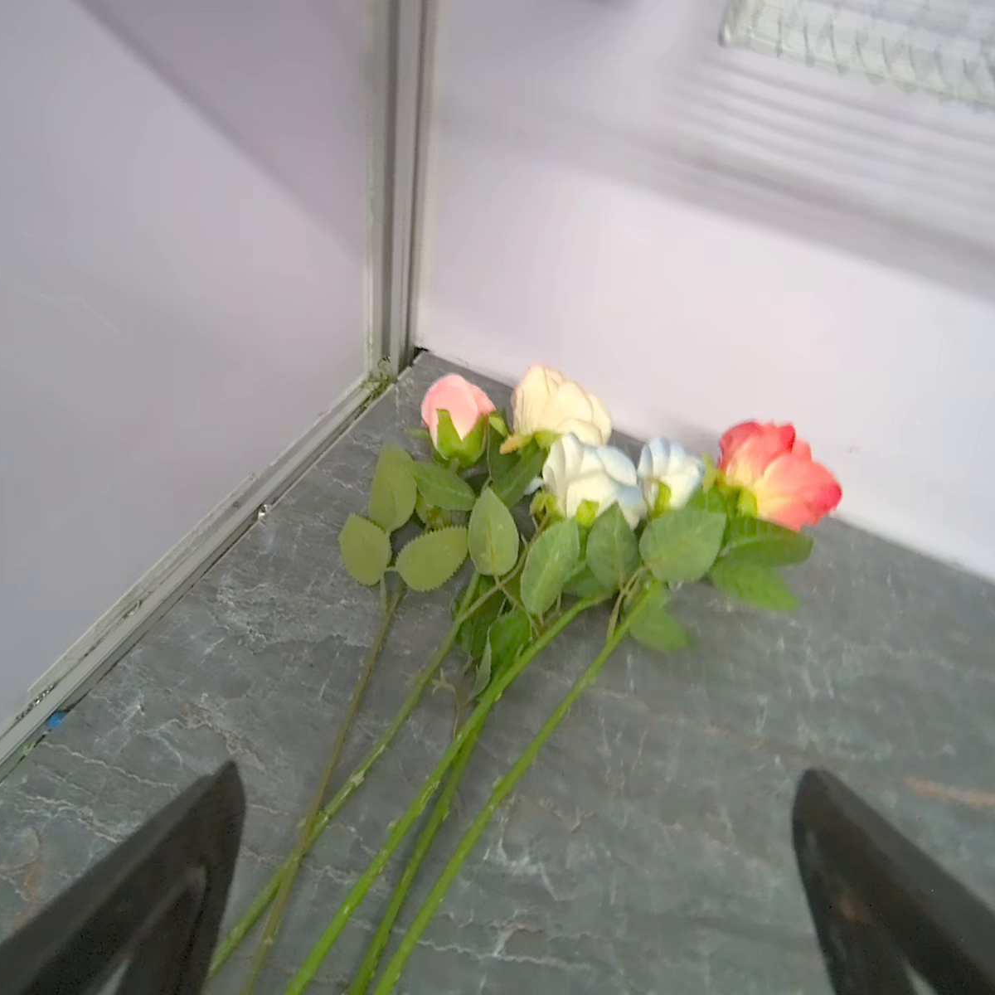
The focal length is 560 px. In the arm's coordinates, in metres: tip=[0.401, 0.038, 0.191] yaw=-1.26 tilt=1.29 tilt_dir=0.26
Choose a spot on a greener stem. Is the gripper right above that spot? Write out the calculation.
Greener stem: at (521, 661)
Going straight down, the gripper lands: below the image
Gap right in the image ≈ 0.044 m
Gap up in the image ≈ 0.124 m
Image right, in the arm's axes = (cos(yaw), sin(yaw)) = (cos(-1.26), sin(-1.26)) = (0.306, -0.952)
Image up, in the arm's axes = (-sin(yaw), cos(yaw)) = (0.952, 0.306)
Move = gap right * image right + gap up * image up = 0.044 * (0.306, -0.952) + 0.124 * (0.952, 0.306) = (0.132, -0.004) m
Target = tip + move = (0.401, 0.038) + (0.132, -0.004) = (0.533, 0.034) m
Length of the move = sqrt(0.132^2 + (-0.004)^2) = 0.132 m
Lined up (within 0.02 m)? 0.132 >= 0.02, so no
